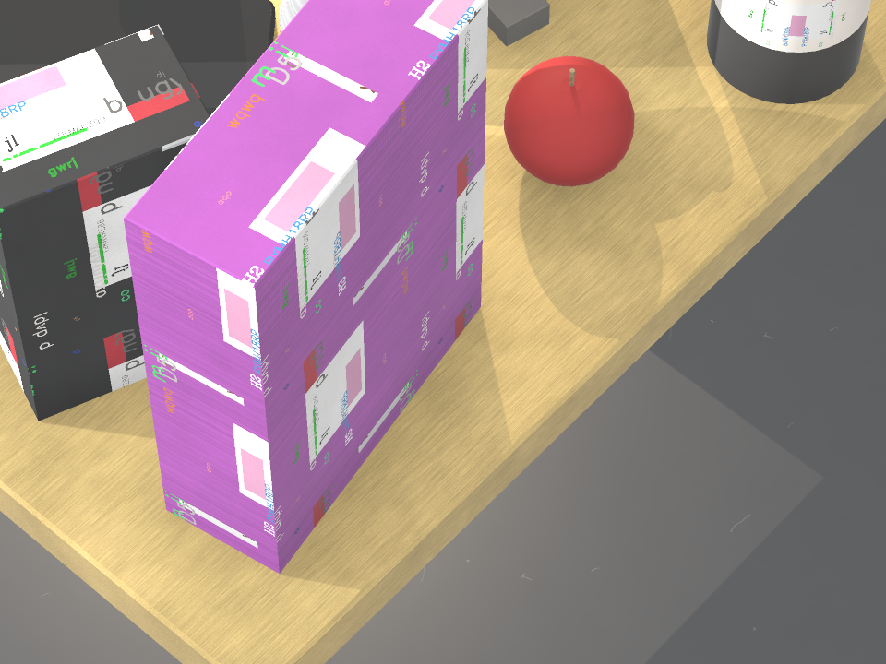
Q: In three-dimensional space, how far apart are the point at (521,562) and the box at (311,262)?
A: 3.4 feet
Q: Is the point at (541,92) or is the point at (290,283) the farther one from the camera?
A: the point at (541,92)
Q: the depth at the box at (311,262)?
A: 3.8 feet
Q: By how much does the camera's distance to the point at (754,306) exceed its distance to the point at (433,530)?
A: 3.2 feet
Q: What's the camera's distance to the point at (329,419)?
A: 4.2 feet
Q: Measure the point at (754,306) to the point at (433,530), straight line.
A: 3.3 feet
Q: the depth at the point at (521,562)?
A: 7.2 feet
